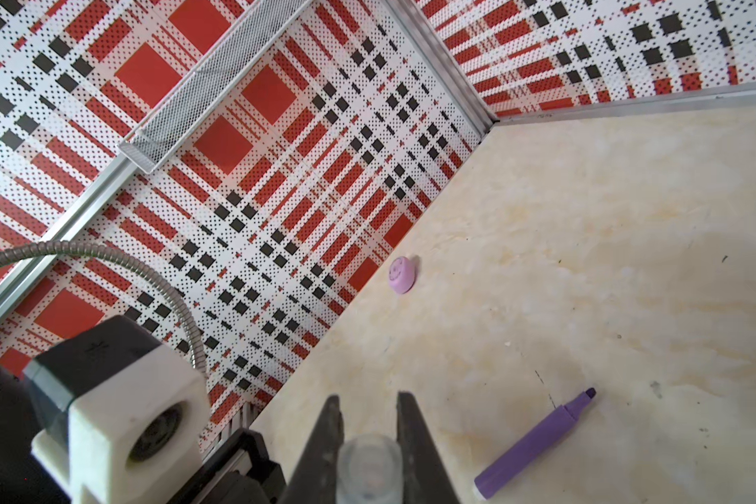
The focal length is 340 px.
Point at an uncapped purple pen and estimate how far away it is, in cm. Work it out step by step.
Pixel: (534, 444)
Opposite edges: (478, 493), (596, 392)
Span in pixels = √((596 − 478)² + (493 − 392)²) = 155 px
True span ≈ 11.9 cm
Distance = focal length × true span ÷ span in pixels = 340 × 11.9 ÷ 155 = 26.1 cm
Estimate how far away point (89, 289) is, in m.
0.554
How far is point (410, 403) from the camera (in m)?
0.083
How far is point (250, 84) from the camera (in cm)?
58.7
